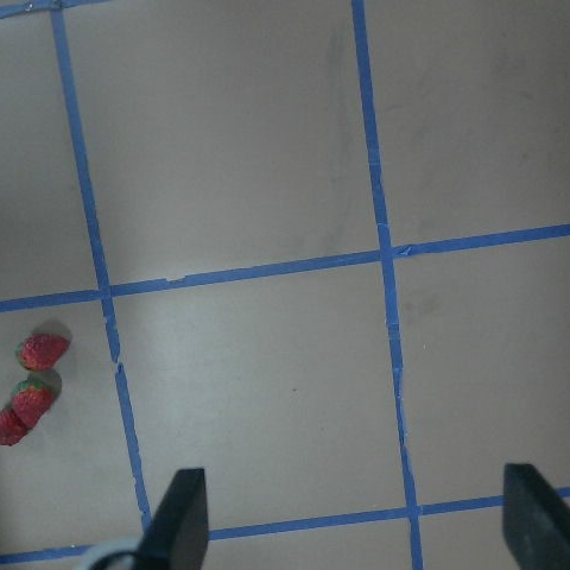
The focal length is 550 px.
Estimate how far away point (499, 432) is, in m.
0.494
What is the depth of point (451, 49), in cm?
44.5
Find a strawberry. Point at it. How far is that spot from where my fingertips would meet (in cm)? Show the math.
Where the fingertips would meet: at (352, 485), depth ≈ 16.0 cm
Strawberry: at (38, 353), depth ≈ 45.4 cm
Ahead = object depth - fingertip depth = 45.4 - 16.0 = 29.4 cm
Right of the fingertips ≈ -23.7 cm
Down from the fingertips ≈ -0.3 cm
Straight-line distance = √(ahead² + right² + down²) = √(29.4² + (-23.7)² + (-0.3)²) = 37.8 cm
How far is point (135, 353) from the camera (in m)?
0.483
